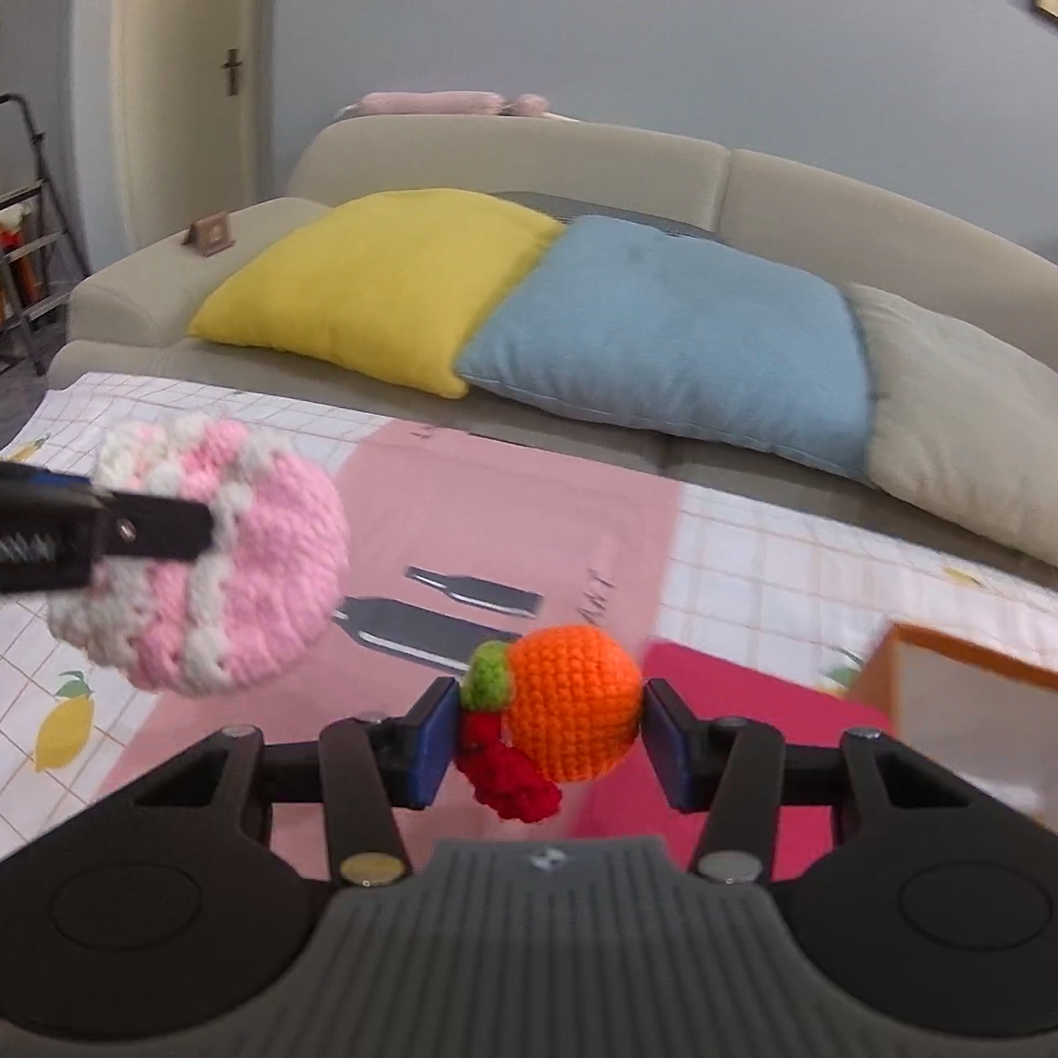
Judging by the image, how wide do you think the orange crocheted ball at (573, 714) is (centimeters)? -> It measures about 3 centimeters.
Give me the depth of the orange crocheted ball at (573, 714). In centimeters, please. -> Around 13 centimeters.
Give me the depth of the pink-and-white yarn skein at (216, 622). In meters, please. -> 0.14 meters or so.
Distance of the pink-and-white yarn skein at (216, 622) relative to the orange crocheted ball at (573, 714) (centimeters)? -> Somewhere around 10 centimeters.
